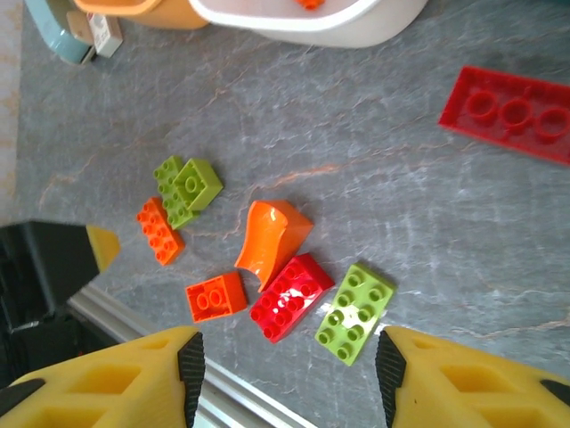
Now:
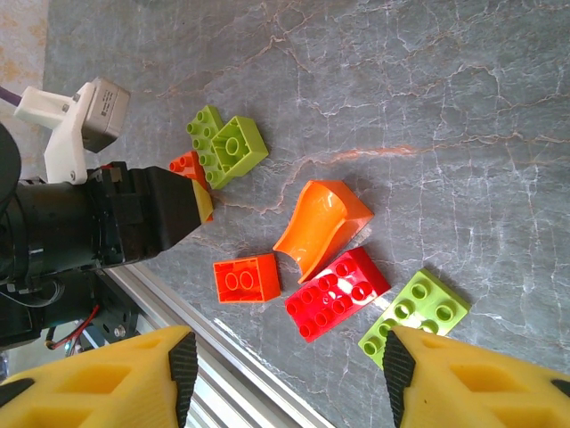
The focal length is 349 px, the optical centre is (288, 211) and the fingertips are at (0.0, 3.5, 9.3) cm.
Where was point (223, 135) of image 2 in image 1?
[182, 176]
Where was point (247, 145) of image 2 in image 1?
[202, 182]
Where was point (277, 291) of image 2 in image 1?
[243, 304]
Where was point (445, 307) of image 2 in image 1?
[375, 290]
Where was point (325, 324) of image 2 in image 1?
[284, 323]
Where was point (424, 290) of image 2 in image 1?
[357, 279]
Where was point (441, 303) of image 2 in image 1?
[371, 288]
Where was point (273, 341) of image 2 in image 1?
[247, 352]
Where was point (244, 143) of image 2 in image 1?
[200, 180]
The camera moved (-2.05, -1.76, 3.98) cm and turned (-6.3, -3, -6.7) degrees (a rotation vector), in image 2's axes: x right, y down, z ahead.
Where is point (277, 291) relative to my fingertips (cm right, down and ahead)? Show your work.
In image 1: (243, 304)
Lens distortion: small
With the camera's turn undone = (243, 304) rotated by (6.3, 3, 6.7) degrees = (254, 259)
Shift in y = 259 − 291 = -32 px
Pixels from centre = 259 − 211 = 48 px
Depth = (focal length × move down − pixels from centre × move ahead) ÷ shift = (349 × (-1.76) − 48 × 3.98) ÷ (-32) = (-614.24 − 191.04) ÷ (-32) = -805.28 ÷ (-32) = 25.2 cm
Right of the camera = (x − centre x) × depth ÷ focal length = (277 − 288) × 25.2 ÷ 349 = -0.8 cm
Down from the camera = (y − centre y) × depth ÷ focal length = (291 − 211) × 25.2 ÷ 349 = 5.8 cm
Offset = (right, down, depth) − fingertips = (-0.8, 5.8, 25.2) − (0.0, 3.5, 9.3) = (-0.8, 2.3, 15.9) cm
Between the fingers? no
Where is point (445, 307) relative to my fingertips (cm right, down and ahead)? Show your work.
In image 1: (375, 290)
Lens distortion: small
With the camera's turn undone = (375, 290) rotated by (6.3, 3, 6.7) degrees = (385, 262)
Shift in x = 385 − 445 = -60 px
Pixels from centre = 385 − 288 = 97 px
Depth = (focal length × move right − pixels from centre × move ahead) ÷ shift = (349 × (-2.05) − 97 × 3.98) ÷ (-60) = (-715.45 − 386.06) ÷ (-60) = -1101.51 ÷ (-60) = 18.4 cm
Right of the camera = (x − centre x) × depth ÷ focal length = (445 − 288) × 18.4 ÷ 349 = 8.3 cm
Down from the camera = (y − centre y) × depth ÷ focal length = (307 − 211) × 18.4 ÷ 349 = 5.1 cm
Offset = (right, down, depth) − fingertips = (8.3, 5.1, 18.4) − (0.0, 3.5, 9.3) = (8.3, 1.6, 9.1) cm
Between the fingers? no
